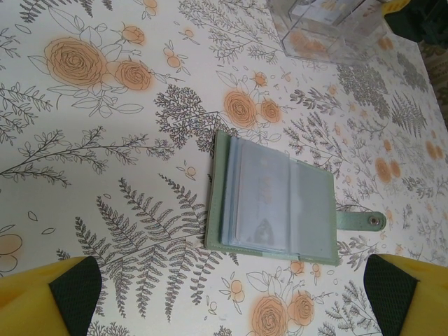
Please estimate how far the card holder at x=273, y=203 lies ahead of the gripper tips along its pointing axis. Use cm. The card holder at x=273, y=203 is 14.3 centimetres ahead.
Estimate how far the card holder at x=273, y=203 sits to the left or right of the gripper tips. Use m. Best guess: 0.041 metres right.
